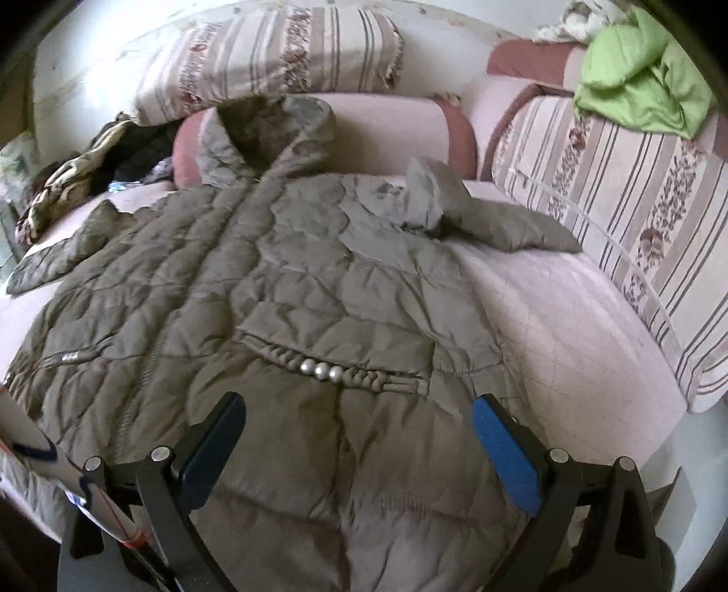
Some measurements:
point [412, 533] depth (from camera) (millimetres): 112
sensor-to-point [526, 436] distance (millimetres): 74
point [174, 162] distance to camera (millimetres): 512
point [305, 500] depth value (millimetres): 124
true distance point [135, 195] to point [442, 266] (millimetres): 756
